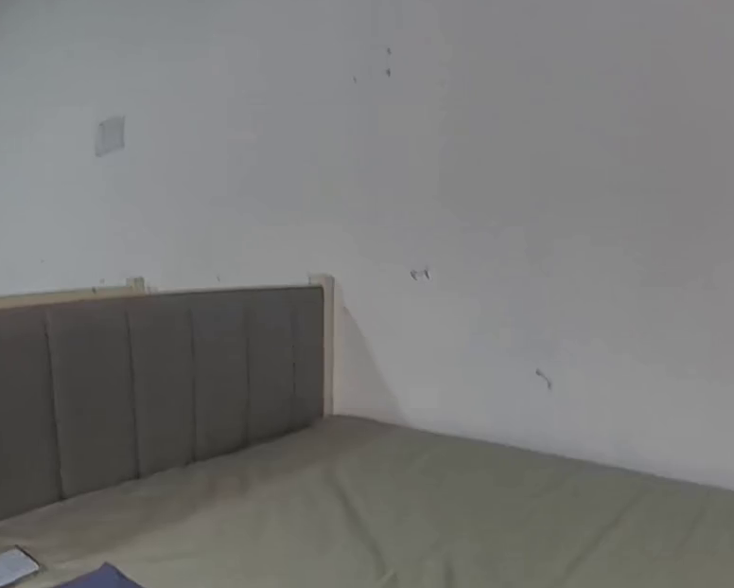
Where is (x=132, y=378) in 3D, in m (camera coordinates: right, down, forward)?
(-0.434, 0.147, 0.928)

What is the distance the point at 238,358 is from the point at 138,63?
1500mm

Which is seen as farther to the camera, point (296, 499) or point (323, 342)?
point (323, 342)

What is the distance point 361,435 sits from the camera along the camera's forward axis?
1272mm

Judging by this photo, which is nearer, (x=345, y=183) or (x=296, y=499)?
(x=296, y=499)

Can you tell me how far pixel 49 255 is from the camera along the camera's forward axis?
7.897 feet

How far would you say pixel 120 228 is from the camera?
2051 millimetres

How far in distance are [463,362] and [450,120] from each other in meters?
0.602

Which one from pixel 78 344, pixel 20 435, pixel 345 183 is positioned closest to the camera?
pixel 20 435

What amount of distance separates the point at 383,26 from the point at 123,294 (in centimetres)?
102.0

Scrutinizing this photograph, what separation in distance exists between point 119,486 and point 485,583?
66.5 centimetres

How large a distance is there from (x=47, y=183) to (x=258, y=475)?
221.1 cm

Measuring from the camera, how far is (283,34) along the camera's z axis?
5.209ft

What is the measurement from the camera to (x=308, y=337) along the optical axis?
139.5 cm

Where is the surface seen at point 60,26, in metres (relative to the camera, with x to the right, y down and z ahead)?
(-1.507, -1.494, 2.338)

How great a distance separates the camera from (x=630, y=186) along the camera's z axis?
43.79 inches

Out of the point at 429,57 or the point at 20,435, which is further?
the point at 429,57

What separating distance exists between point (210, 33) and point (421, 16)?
0.809 meters

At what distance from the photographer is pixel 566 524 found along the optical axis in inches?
31.48

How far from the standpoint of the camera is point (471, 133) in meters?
1.303

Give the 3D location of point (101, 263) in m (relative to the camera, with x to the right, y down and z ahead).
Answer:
(-1.123, -0.166, 2.131)

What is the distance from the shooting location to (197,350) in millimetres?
1066

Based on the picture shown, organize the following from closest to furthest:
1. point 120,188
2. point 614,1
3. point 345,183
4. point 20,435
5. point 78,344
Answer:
point 20,435 < point 78,344 < point 614,1 < point 345,183 < point 120,188
